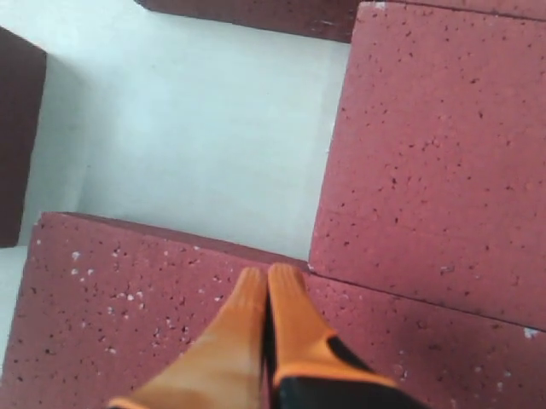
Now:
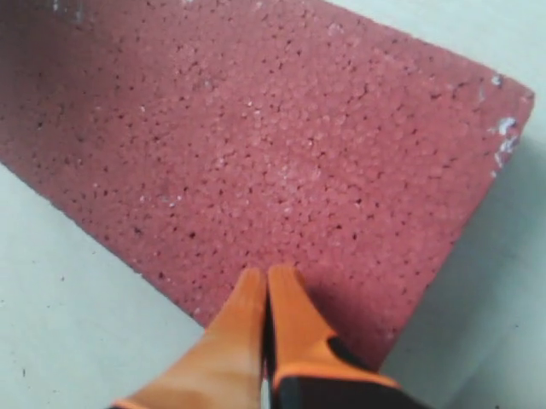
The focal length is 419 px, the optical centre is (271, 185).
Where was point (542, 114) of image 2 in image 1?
[68, 42]
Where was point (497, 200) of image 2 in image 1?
[62, 100]
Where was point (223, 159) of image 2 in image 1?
out of view
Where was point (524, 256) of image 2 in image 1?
[84, 126]
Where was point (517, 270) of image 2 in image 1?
[83, 136]
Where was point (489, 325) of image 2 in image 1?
[80, 175]
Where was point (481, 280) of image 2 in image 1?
[68, 150]
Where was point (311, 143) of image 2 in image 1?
out of view
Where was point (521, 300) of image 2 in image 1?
[91, 152]
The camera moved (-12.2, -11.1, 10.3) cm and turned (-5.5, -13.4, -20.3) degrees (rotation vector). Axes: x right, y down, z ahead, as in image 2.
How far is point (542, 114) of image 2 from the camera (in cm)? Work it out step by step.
In image 1: (68, 42)
Lens distortion: small
Corrected for the turn = (68, 42) rotated by (5.5, 13.4, 20.3) degrees = (236, -37)
Parallax in x = 236 - 542 = -306 px
Pixels from centre = 236 - 271 = -35 px
Depth = (focal length * move right - pixels from centre * move ahead) / parallax = (419 * (-12.2) - (-35) * 10.3) / (-306) = (-5111.8 - (-360.5)) / (-306) = -4751.3 / (-306) = 15.5 cm
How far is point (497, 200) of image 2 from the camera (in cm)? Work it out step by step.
In image 1: (62, 100)
Lens distortion: small
Corrected for the turn = (62, 100) rotated by (5.5, 13.4, 20.3) degrees = (213, 17)
Parallax in x = 213 - 497 = -284 px
Pixels from centre = 213 - 271 = -58 px
Depth = (focal length * move right - pixels from centre * move ahead) / parallax = (419 * (-12.2) - (-58) * 10.3) / (-284) = (-5111.8 - (-597.4)) / (-284) = -4514.4 / (-284) = 15.9 cm
